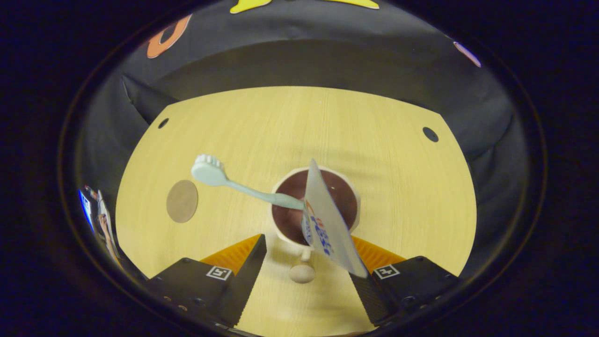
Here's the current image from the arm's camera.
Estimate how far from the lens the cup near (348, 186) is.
The image puts the cup near (348, 186) at a depth of 143 millimetres.
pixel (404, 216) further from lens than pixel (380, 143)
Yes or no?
No
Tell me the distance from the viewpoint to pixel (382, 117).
Measured from the camera, pixel (382, 117) is 306 millimetres away.
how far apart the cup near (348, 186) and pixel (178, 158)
Taking depth into account, the cup near (348, 186) and pixel (178, 158) are 374 millimetres apart.
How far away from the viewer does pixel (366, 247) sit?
Relative to the camera, pixel (366, 247) sits at a depth of 109 millimetres.
